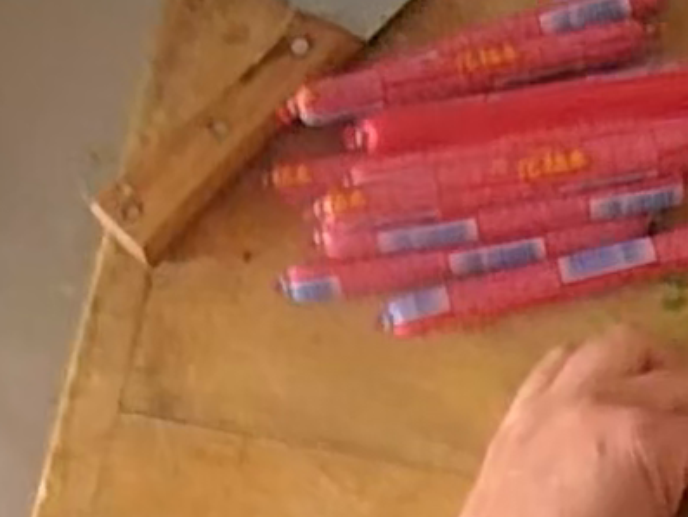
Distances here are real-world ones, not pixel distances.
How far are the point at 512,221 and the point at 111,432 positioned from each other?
0.529 ft

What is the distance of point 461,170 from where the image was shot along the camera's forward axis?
424 millimetres

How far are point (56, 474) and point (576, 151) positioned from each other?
8.58 inches

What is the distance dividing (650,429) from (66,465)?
212mm

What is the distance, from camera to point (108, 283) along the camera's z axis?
1.558ft

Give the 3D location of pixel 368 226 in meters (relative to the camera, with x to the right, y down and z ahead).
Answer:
(0.009, -0.011, 0.435)

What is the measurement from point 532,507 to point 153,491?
0.14 m

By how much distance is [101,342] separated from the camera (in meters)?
0.47

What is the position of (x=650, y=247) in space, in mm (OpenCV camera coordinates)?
(112, -4, 436)

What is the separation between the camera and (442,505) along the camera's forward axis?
42.9cm

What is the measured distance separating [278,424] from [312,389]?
0.057 feet

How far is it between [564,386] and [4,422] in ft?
0.79

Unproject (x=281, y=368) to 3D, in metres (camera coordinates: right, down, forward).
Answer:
(-0.022, 0.040, 0.456)

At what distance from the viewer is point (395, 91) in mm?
453

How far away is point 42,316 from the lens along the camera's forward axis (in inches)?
21.13

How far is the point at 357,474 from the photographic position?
17.34 inches

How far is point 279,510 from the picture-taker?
1.444 ft

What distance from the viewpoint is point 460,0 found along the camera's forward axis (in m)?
0.49

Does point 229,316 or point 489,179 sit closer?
point 489,179
